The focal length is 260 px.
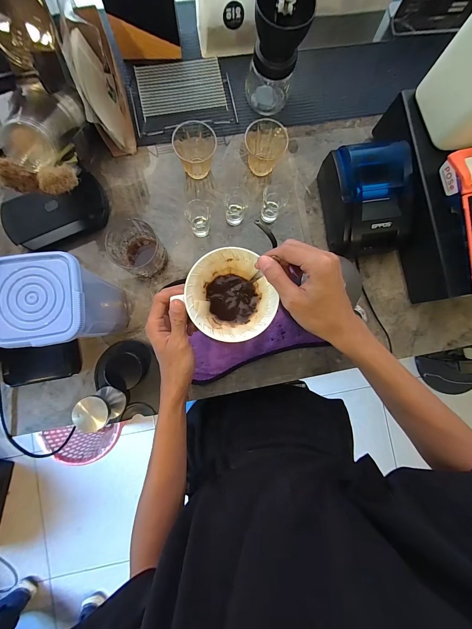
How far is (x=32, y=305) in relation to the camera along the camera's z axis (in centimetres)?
30.4

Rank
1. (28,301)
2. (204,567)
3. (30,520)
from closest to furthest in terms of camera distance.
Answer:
(204,567) < (28,301) < (30,520)

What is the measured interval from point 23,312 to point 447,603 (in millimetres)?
455

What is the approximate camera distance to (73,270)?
307 millimetres

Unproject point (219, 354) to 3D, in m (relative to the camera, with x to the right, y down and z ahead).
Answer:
(-0.031, 0.074, 0.493)

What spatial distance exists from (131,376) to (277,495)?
0.952ft

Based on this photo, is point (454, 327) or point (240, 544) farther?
point (454, 327)

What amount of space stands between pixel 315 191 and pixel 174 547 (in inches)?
23.30

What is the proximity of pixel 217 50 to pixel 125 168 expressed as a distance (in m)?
0.294

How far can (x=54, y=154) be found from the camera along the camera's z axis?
350 millimetres

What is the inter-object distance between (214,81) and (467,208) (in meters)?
0.476

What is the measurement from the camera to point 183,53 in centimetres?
53.8

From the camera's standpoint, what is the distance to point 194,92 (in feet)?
1.610

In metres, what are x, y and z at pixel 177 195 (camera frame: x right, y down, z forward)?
(-0.115, -0.234, 0.517)

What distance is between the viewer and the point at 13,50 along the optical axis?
1.322ft

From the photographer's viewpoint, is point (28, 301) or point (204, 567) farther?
point (28, 301)

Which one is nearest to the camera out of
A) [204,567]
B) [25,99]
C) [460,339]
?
[204,567]

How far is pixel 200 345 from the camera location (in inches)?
19.45

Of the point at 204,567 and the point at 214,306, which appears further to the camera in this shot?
the point at 214,306

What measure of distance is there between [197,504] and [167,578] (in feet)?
0.255

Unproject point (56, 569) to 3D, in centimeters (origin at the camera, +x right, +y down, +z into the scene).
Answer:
(-87.1, 123.9, 128.6)

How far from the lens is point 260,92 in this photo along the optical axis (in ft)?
1.753

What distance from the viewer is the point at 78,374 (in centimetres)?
48.2
